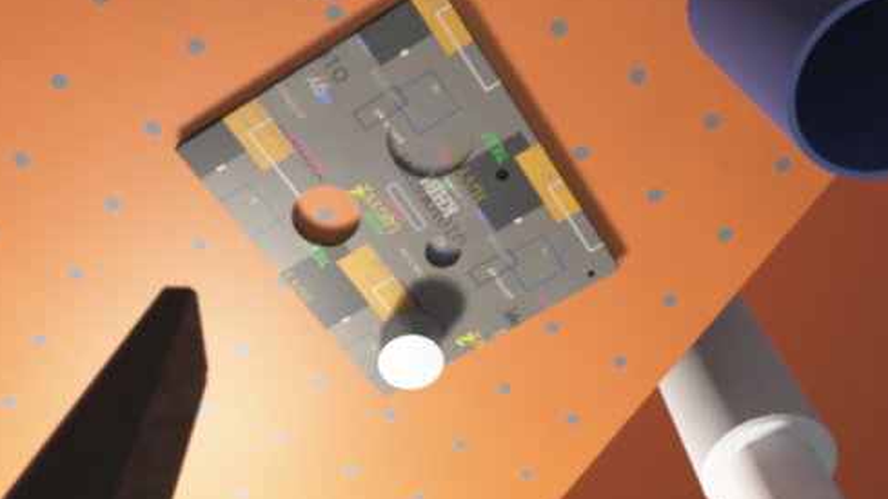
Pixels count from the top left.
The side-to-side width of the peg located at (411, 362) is 37 mm.
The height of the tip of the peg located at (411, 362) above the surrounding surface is 26 mm.
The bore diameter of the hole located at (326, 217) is 39 mm.
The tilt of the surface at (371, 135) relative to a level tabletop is 0 deg.
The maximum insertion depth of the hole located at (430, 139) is 4 mm.
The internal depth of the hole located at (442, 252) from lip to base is 7 mm.
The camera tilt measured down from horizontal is 60 deg.
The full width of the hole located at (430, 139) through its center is 47 mm.
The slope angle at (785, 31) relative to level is 90 deg.
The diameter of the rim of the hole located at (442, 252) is 21 mm.
